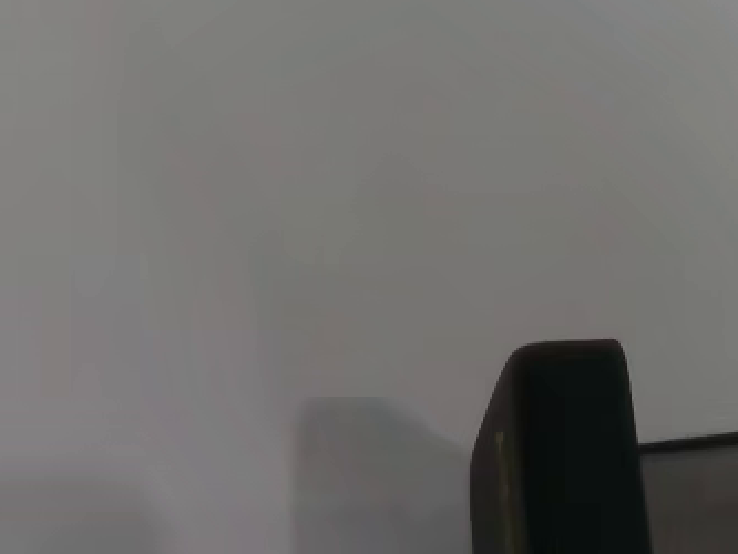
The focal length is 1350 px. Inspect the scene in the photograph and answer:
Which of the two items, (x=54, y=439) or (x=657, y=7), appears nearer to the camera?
(x=54, y=439)

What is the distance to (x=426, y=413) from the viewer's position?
27.3cm

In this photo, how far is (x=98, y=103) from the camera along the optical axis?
29.9cm

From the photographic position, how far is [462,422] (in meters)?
0.273

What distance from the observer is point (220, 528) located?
262 millimetres

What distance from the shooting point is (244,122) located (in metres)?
0.299

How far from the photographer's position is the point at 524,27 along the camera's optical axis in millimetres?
312

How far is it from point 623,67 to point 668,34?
1.4 cm

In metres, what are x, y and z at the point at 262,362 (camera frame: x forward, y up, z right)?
(0.276, -0.018, -0.022)

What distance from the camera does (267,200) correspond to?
0.291 metres

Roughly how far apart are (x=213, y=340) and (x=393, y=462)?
1.75 inches

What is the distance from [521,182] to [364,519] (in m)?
0.082

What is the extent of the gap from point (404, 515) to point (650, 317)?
66 mm

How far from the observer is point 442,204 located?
0.960 feet

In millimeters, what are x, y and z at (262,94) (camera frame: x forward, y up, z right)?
(302, 41, -24)

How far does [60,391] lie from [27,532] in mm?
29

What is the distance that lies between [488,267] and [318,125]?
0.050 m

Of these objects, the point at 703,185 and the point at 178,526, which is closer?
the point at 178,526

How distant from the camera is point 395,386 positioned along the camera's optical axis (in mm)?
275

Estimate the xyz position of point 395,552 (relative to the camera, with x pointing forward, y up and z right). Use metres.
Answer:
(0.262, -0.053, 0.005)
